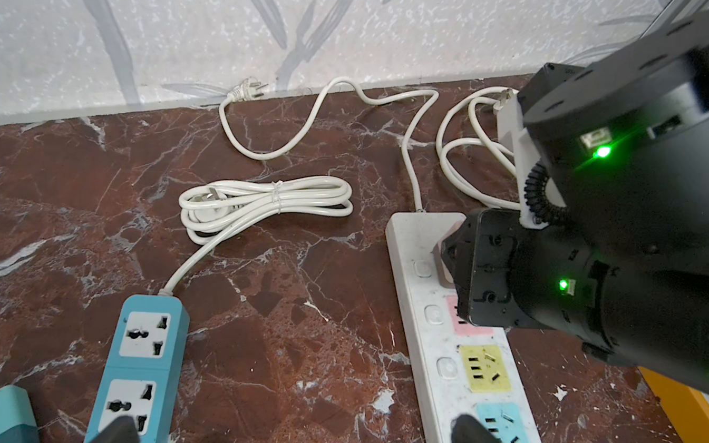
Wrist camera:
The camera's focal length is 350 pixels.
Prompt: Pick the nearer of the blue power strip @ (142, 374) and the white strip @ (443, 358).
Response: blue power strip

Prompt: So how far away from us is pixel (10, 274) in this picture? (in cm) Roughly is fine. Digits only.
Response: 28

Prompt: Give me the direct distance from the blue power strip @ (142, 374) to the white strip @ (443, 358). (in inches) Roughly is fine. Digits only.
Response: 9

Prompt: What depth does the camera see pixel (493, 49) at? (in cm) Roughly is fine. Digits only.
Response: 60

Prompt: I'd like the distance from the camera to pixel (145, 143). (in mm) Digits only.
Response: 393

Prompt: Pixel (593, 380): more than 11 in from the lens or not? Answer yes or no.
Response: Yes

